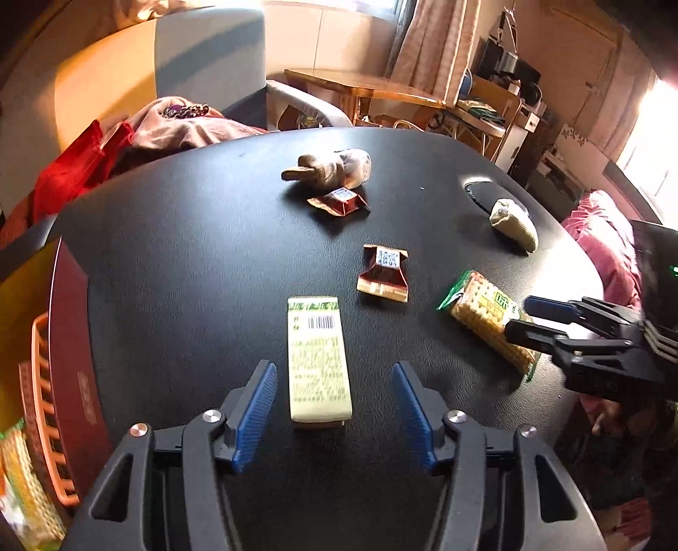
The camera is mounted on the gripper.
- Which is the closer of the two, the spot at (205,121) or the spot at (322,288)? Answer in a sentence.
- The spot at (322,288) sits closer.
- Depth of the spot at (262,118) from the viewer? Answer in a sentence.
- Its depth is about 74.6 cm.
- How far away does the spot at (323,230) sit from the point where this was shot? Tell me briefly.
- Close to 23.7 cm.
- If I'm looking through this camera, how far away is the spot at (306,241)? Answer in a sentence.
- I'd say 22.5 cm.
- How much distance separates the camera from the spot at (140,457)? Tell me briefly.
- Estimated at 5.0 cm.
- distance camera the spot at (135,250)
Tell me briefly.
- 19.3 cm from the camera.
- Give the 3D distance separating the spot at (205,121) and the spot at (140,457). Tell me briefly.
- roughly 56.3 cm
